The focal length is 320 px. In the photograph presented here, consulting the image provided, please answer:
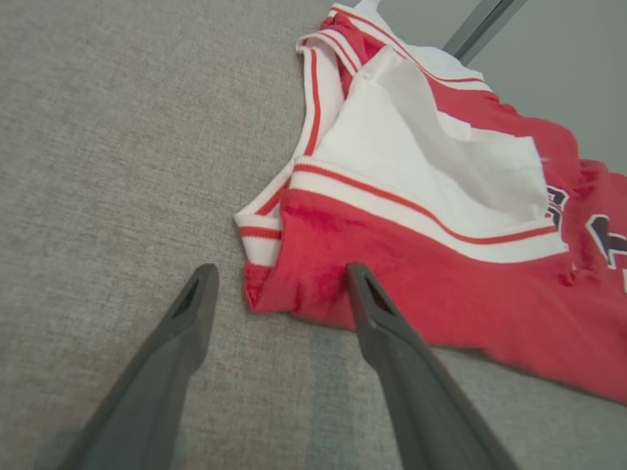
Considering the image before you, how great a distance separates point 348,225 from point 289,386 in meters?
0.055

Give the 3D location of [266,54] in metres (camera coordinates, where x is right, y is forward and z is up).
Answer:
(-0.027, 0.176, 0.101)

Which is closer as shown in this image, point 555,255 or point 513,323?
point 513,323

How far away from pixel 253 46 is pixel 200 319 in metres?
0.158

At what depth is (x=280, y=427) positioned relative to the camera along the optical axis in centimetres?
9.1

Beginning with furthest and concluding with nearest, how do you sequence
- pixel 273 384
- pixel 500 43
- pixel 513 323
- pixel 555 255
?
pixel 500 43 → pixel 555 255 → pixel 513 323 → pixel 273 384

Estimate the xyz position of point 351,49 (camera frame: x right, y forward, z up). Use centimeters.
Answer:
(2.3, 19.0, 11.0)

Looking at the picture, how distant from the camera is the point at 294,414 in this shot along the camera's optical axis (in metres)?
0.094

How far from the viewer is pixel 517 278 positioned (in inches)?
5.87

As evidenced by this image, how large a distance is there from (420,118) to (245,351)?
0.438 feet

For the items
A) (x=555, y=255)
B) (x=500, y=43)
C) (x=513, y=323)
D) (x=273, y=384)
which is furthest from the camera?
(x=500, y=43)

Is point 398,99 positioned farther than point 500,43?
No

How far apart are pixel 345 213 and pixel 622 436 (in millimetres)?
183

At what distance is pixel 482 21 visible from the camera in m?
0.550

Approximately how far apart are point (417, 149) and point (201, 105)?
0.102 metres

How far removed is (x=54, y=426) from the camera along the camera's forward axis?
7.0cm

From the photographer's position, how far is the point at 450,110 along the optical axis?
0.208 metres

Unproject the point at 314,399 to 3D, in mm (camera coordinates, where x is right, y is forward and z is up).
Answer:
(0, 99, -50)

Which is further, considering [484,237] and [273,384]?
[484,237]

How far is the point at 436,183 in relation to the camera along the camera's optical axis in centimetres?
15.6

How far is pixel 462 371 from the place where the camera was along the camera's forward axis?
0.422 ft

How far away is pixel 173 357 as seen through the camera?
0.070 metres

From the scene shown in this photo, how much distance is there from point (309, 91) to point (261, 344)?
0.432ft
